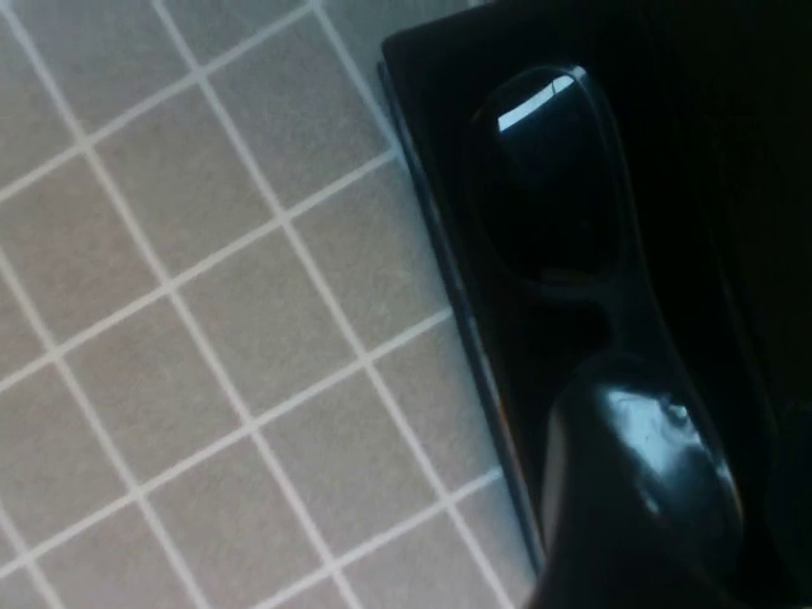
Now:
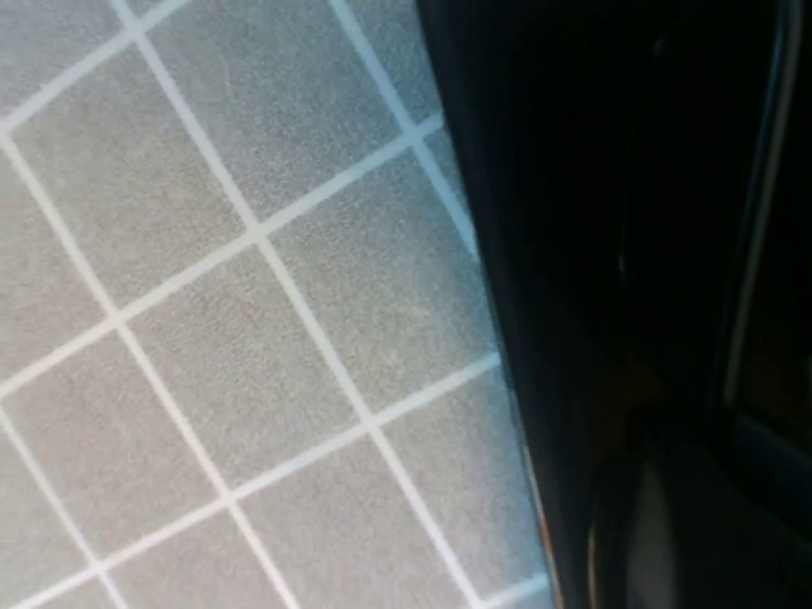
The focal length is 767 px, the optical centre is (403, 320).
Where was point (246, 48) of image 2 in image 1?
[280, 89]
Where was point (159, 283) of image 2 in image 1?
[204, 257]
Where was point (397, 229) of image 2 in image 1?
[386, 214]
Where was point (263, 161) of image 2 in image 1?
[289, 167]
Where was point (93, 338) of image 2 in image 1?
[148, 300]
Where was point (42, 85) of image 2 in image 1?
[122, 111]
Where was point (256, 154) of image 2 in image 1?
[284, 162]
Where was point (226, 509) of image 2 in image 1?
[249, 435]
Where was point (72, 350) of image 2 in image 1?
[130, 311]
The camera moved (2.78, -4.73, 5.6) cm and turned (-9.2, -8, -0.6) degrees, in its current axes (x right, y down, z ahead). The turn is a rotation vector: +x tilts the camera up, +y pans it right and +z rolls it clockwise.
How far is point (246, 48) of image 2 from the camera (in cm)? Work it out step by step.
Match in image 1: (280, 89)
Lens distortion: small
Corrected for the turn = (280, 89) rotated by (9.2, 8, 0.6) degrees = (387, -50)
Disparity in x = 387 - 246 = 141 px
Pixels from centre = 387 - 403 = -16 px
Depth = (focal length × move right - pixels from centre × move ahead) / disparity = (767 × 2.78 - (-16) × 5.6) / 141 = (2132.26 - (-89.6)) / 141 = 2221.86 / 141 = 15.8 cm
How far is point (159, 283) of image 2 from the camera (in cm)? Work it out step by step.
Match in image 1: (204, 257)
Lens distortion: small
Corrected for the turn = (204, 257) rotated by (9.2, 8, 0.6) degrees = (313, 132)
Disparity in x = 313 - 159 = 154 px
Pixels from centre = 313 - 403 = -90 px
Depth = (focal length × move right - pixels from centre × move ahead) / disparity = (767 × 2.78 - (-90) × 5.6) / 154 = (2132.26 - (-504)) / 154 = 2636.26 / 154 = 17.1 cm
